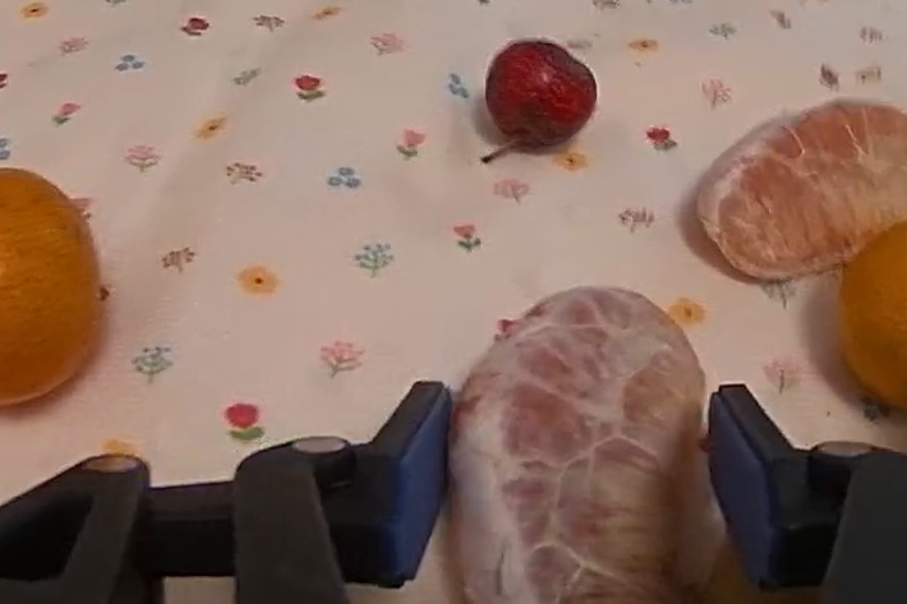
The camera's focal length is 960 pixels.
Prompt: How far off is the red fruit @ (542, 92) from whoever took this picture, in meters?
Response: 0.212 m.

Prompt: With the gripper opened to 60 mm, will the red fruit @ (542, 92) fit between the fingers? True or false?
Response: True.

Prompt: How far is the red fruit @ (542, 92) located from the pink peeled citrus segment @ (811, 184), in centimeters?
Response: 6.4 cm.

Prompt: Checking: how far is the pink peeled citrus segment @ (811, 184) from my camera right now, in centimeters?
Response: 20.9 cm.

